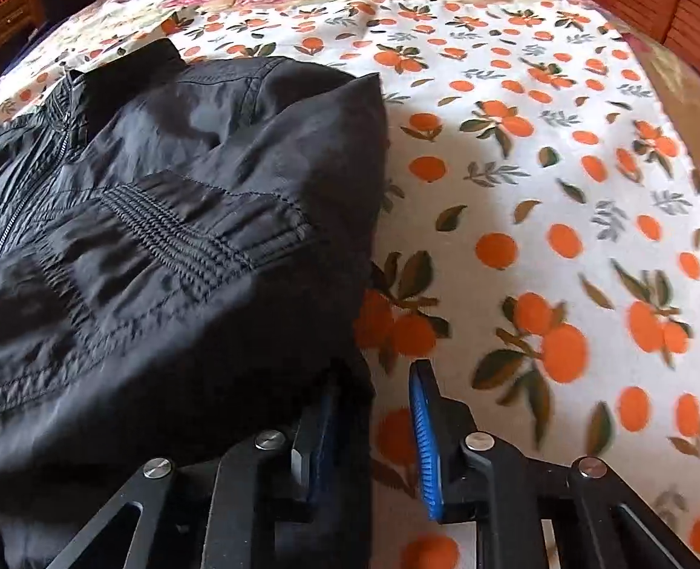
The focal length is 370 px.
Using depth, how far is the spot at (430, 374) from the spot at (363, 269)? About 0.04 m
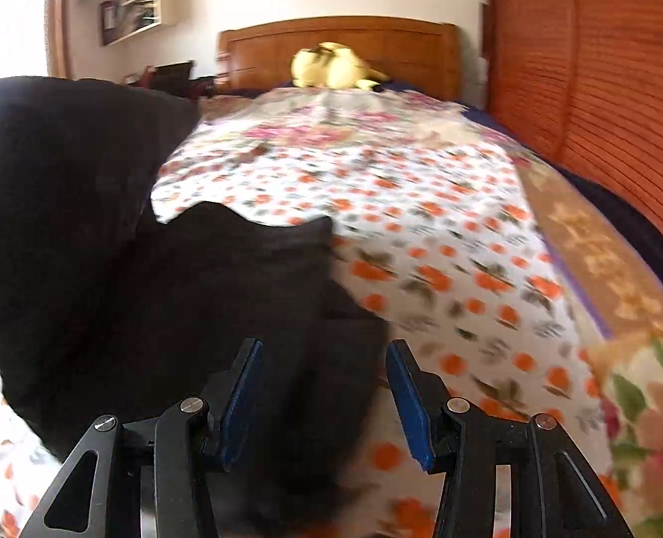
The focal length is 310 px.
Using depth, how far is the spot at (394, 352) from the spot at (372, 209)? About 0.37 m
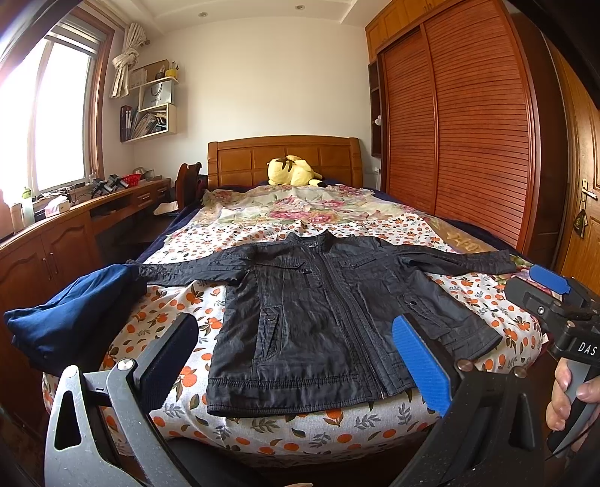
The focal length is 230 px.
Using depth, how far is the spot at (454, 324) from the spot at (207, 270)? About 0.62 m
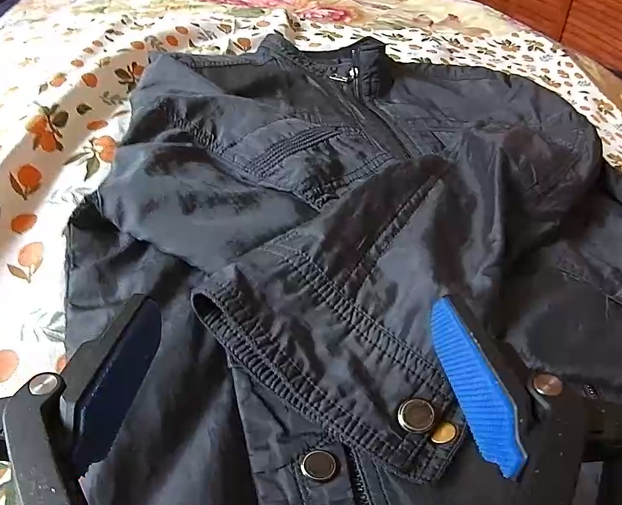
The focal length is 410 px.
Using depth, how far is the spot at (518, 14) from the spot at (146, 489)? About 1.46 m
